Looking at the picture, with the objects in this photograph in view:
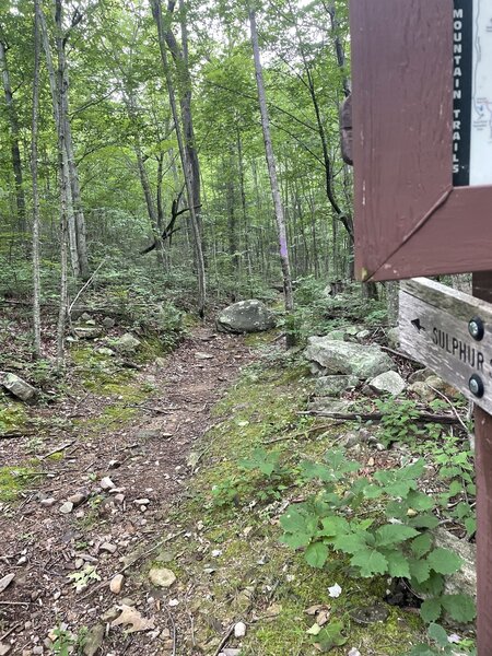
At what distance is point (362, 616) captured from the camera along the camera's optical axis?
2.19 meters

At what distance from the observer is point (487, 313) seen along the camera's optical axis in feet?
3.58

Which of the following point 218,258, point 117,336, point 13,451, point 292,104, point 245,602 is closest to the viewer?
point 245,602

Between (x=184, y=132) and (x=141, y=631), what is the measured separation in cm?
1253

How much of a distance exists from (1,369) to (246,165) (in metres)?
14.3

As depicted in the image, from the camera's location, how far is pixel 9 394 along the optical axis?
543cm

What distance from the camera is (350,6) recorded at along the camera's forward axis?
3.05ft

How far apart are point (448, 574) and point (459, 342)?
1541mm

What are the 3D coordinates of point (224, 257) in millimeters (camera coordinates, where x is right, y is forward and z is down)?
(-847, 16672, -2802)

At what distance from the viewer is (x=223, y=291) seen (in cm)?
1527

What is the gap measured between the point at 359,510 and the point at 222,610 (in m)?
1.06

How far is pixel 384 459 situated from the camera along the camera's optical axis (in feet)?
11.3

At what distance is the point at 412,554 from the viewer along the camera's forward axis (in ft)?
7.11

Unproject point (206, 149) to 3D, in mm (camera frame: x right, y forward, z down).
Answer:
(-1198, 12594, -5366)

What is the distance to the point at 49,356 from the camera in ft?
22.4

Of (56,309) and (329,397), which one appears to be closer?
(329,397)

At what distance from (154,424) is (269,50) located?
7.84m

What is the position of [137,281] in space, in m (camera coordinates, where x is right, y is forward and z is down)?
(-2.89, 11.16, -1.24)

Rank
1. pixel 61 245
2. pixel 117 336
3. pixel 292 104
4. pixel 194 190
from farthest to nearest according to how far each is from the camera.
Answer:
1. pixel 194 190
2. pixel 292 104
3. pixel 117 336
4. pixel 61 245

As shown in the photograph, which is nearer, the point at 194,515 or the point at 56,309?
the point at 194,515

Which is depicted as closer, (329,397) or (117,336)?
(329,397)

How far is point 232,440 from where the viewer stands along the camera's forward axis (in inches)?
179

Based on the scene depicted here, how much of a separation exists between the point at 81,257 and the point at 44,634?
30.0 ft
